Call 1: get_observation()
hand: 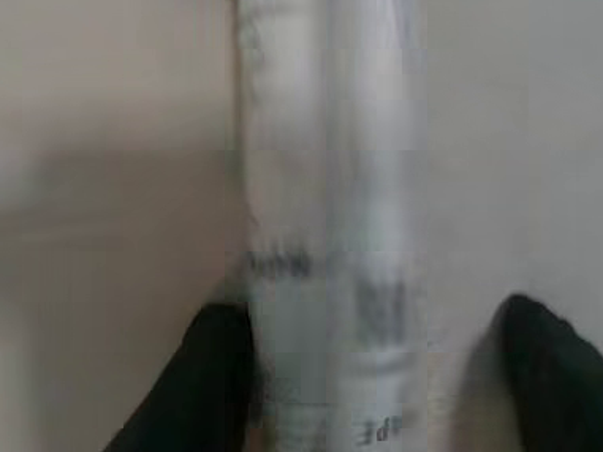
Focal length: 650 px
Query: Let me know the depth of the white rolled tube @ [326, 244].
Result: It's 3.6 inches away.
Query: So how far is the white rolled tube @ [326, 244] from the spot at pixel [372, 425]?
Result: It comes to 1.0 inches.
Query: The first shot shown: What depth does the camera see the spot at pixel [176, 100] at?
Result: The depth is 3.8 inches.
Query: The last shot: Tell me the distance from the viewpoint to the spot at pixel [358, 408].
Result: The spot at pixel [358, 408] sits about 3.5 inches away.
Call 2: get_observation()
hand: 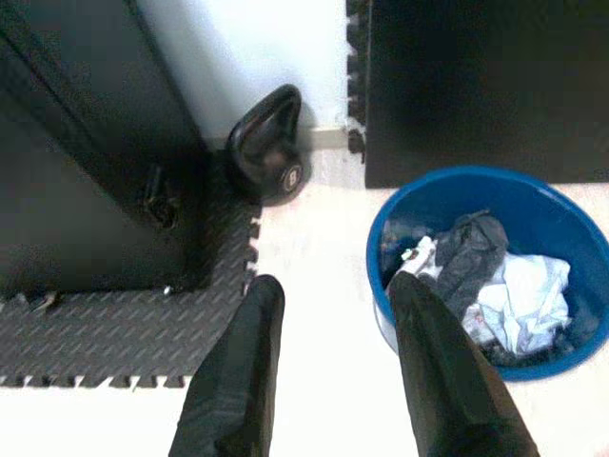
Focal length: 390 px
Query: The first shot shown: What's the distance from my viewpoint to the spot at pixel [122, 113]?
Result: Estimated at 4.0 inches.
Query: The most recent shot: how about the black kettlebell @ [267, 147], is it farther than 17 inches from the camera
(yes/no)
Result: yes
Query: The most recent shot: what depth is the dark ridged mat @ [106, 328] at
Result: 30.6 inches.
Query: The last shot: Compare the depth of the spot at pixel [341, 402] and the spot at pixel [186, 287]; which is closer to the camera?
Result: The spot at pixel [341, 402], it seems.
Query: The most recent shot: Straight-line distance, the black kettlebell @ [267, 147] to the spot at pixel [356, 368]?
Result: I get 19.1 inches.
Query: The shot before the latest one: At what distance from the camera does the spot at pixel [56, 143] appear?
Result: Depth: 4.0 inches.
